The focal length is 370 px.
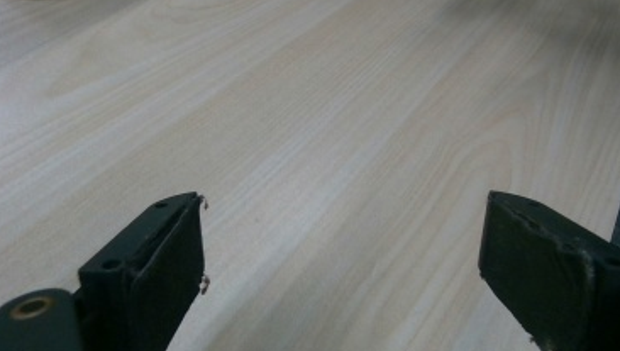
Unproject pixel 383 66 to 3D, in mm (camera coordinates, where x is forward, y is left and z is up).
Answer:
(213, -43, 62)

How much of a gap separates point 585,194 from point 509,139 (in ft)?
0.145

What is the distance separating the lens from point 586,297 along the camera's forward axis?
0.062 m

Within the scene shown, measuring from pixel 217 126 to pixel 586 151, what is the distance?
19.6cm

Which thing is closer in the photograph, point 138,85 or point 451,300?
point 451,300

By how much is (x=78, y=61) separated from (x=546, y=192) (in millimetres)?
239

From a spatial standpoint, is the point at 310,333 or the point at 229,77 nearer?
the point at 310,333

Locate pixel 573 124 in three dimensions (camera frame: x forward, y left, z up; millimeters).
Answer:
(208, -151, 29)

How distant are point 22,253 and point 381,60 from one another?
0.633ft

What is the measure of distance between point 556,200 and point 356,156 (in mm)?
100

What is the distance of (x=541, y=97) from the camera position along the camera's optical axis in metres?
0.218

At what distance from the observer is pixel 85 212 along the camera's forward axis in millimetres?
140

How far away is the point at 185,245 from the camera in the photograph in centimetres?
8.2

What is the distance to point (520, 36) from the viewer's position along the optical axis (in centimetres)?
25.2

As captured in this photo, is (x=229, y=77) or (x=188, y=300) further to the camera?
(x=229, y=77)

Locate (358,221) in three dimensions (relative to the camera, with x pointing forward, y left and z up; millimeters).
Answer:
(154, -20, -19)

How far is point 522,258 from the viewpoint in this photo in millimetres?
79

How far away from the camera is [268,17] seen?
0.225m

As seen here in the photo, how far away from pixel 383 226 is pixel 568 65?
7.41 inches

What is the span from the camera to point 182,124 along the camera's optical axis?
0.170 m

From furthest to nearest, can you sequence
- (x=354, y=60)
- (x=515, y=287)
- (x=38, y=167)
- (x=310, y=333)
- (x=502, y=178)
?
(x=354, y=60) > (x=502, y=178) > (x=38, y=167) > (x=310, y=333) > (x=515, y=287)

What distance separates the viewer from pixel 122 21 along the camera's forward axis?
0.205m

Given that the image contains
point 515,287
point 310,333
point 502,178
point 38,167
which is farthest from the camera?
point 502,178
